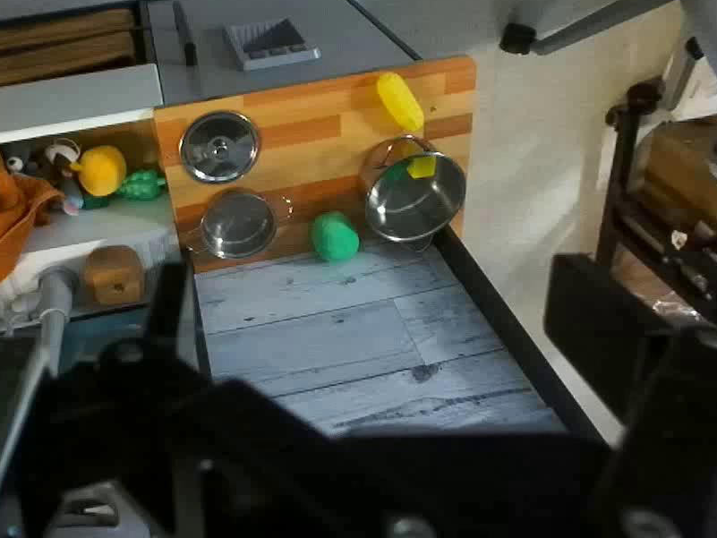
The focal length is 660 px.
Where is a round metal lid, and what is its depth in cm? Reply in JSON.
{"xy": [218, 147], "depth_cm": 78.2}
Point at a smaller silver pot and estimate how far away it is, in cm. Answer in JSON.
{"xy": [413, 205], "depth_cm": 82.4}
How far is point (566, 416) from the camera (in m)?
0.62
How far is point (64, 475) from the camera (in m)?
0.11
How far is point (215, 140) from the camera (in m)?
0.78
